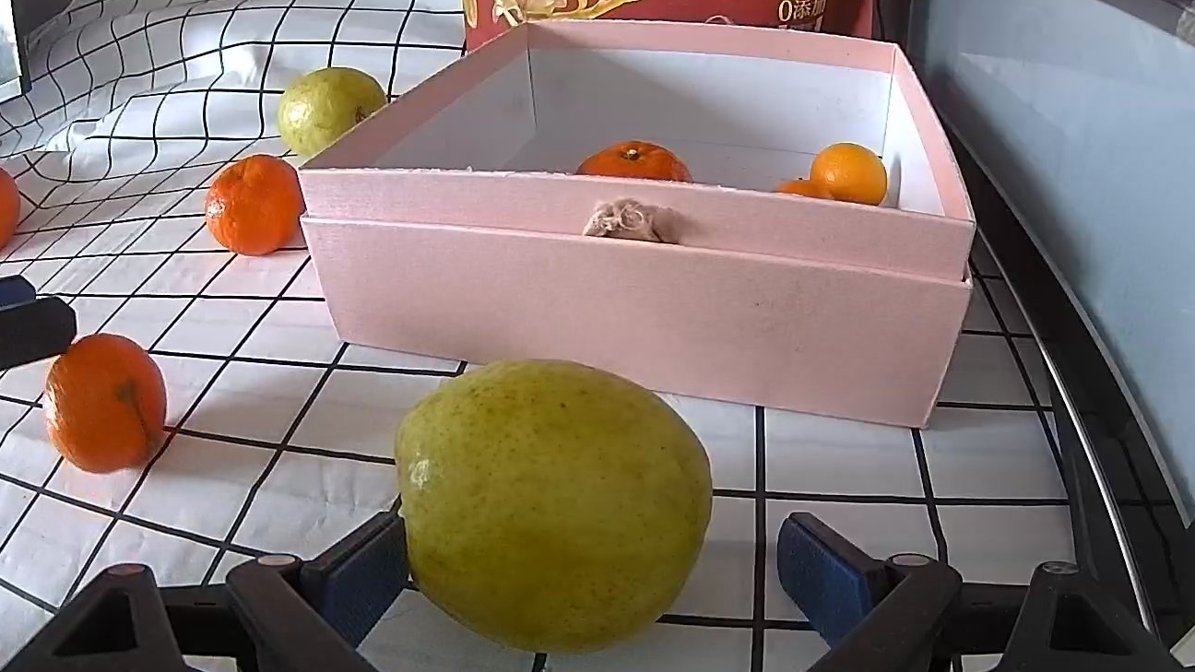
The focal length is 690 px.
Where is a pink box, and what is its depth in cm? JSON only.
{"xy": [443, 223], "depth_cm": 19.0}
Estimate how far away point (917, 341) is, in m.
0.166
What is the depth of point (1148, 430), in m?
0.121
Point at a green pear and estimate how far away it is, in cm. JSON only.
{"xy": [555, 489], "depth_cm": 10.4}
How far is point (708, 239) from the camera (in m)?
0.170
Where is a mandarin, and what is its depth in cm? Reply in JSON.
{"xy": [253, 203], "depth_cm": 27.3}
